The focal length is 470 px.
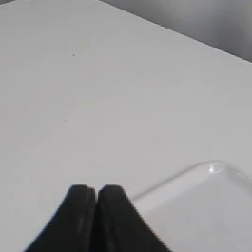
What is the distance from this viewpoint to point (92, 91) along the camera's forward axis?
75.5cm

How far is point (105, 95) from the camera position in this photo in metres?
0.744

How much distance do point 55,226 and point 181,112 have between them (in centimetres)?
61.9

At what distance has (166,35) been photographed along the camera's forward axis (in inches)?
36.50

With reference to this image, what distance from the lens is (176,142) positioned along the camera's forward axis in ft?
2.110

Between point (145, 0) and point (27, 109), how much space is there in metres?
0.423

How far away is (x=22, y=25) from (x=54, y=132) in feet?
1.366

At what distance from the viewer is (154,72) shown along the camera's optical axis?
805 millimetres

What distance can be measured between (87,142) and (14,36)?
0.401m

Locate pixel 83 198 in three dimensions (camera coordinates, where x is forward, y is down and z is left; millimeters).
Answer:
(106, 16, 10)

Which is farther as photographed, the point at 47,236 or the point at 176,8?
the point at 176,8

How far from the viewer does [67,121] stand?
2.259 ft

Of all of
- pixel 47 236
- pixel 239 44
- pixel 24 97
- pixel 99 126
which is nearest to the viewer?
pixel 47 236

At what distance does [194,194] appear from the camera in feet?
1.847

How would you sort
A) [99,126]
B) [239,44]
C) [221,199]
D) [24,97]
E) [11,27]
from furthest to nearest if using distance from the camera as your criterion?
[11,27]
[239,44]
[24,97]
[99,126]
[221,199]

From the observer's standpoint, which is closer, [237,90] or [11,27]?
[237,90]

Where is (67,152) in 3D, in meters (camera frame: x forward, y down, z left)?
(0.626, 0.036, 0.078)

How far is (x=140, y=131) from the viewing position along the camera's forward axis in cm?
66.4

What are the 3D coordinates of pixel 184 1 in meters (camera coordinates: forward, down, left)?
(0.923, -0.244, -0.115)

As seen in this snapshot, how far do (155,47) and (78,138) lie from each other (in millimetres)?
309

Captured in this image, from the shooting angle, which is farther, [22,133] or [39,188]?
[22,133]

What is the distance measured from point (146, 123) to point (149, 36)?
0.981ft

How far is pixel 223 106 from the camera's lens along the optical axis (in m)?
0.716
